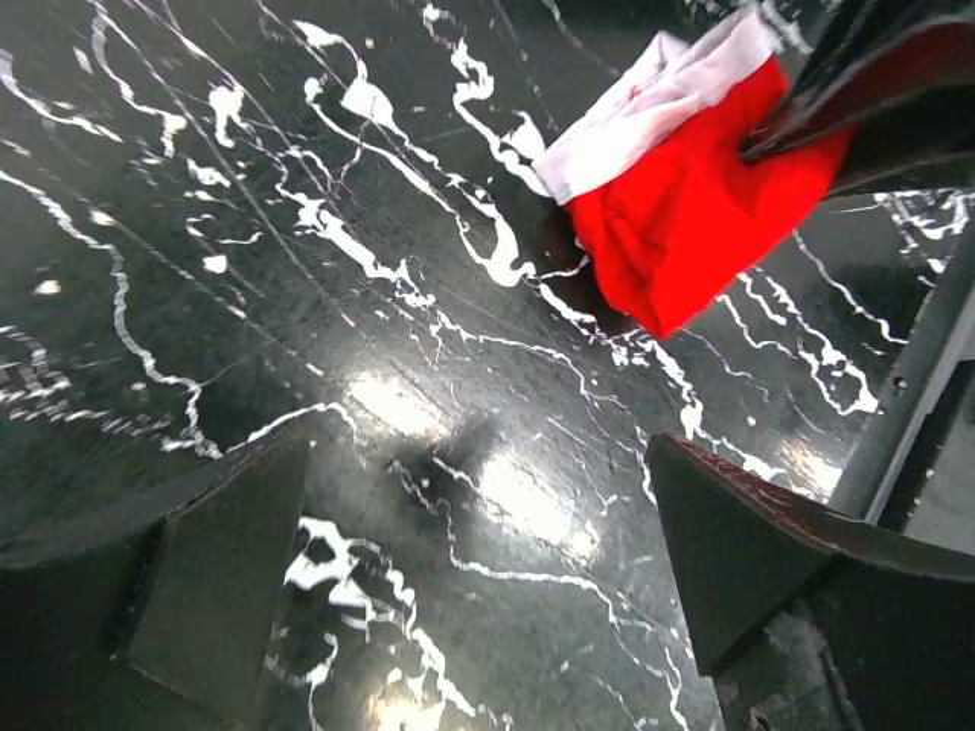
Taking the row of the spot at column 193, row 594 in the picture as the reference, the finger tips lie above it.
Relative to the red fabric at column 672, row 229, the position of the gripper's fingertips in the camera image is lower.
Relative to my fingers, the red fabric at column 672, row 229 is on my right.
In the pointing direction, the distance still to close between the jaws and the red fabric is 8.5 centimetres.
